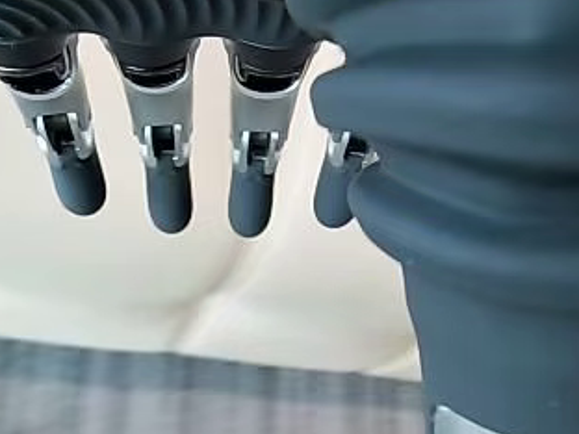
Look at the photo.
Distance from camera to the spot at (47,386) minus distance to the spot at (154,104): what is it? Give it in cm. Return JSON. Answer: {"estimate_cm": 42.4}
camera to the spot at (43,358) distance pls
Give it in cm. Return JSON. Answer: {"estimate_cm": 58.4}
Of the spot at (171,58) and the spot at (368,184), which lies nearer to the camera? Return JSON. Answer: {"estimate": "spot at (368,184)"}
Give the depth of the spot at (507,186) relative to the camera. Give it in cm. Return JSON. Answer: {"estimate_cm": 5.1}
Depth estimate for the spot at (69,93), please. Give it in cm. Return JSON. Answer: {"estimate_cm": 13.0}
